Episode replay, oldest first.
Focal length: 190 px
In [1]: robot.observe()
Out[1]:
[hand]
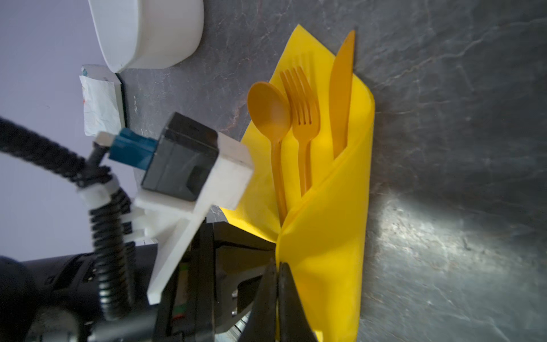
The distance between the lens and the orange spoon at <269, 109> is 5.9 in.
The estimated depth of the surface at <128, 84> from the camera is 16.4 in.
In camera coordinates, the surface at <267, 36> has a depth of 6.0 in.
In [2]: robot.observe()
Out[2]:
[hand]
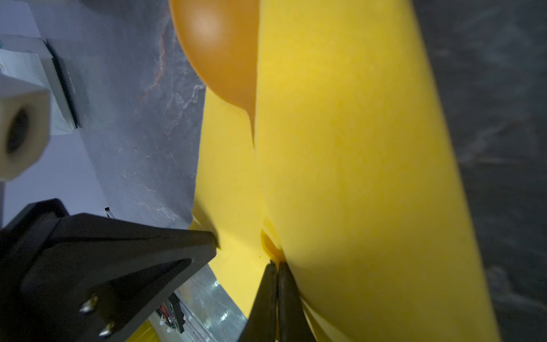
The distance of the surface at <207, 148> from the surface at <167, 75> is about 2.0 in.
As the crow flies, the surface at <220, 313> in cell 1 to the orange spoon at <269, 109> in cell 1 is 5.6 in.
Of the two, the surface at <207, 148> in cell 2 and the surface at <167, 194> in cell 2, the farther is the surface at <167, 194> in cell 2.
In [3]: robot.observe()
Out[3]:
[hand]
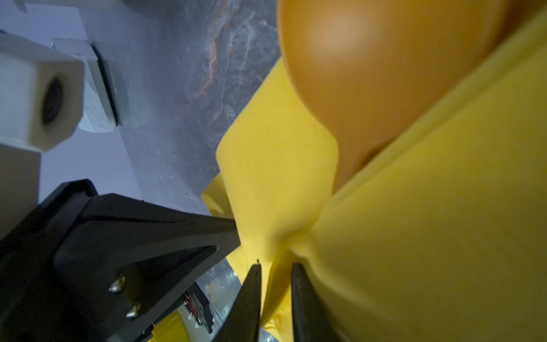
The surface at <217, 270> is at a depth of 8.0 in.
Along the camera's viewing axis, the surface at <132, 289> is 4.0 in out.
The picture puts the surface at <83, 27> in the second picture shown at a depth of 7.5 in.
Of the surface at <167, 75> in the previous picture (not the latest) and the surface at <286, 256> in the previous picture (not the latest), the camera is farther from the surface at <167, 75> in the previous picture (not the latest).
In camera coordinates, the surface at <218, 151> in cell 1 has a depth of 3.6 in.
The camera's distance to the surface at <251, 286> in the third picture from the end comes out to 5.7 in.
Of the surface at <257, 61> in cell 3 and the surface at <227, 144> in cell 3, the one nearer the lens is the surface at <257, 61> in cell 3.
